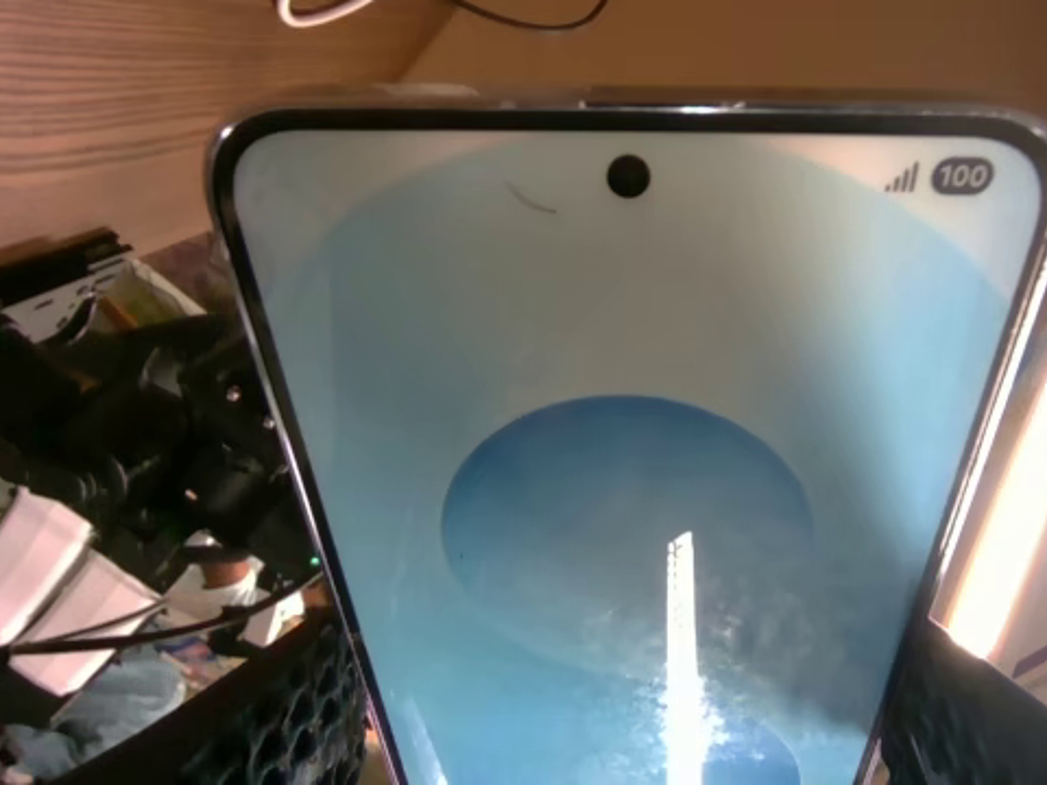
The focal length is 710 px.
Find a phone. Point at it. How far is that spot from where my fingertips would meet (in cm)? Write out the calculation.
Where the fingertips would meet: at (620, 645), depth: about 9.5 cm
Phone: at (638, 323), depth: about 6.6 cm
Ahead = object depth - fingertip depth = 6.6 - 9.5 = -2.9 cm
Right of the fingertips: about 0.2 cm
Down from the fingertips: about -4.0 cm
Straight-line distance = sqrt(ahead^2 + right^2 + down^2) = sqrt((-2.9)^2 + 0.2^2 + (-4.0)^2) = 4.9 cm
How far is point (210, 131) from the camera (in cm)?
53.9
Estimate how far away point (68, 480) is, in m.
0.414
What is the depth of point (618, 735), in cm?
9.5
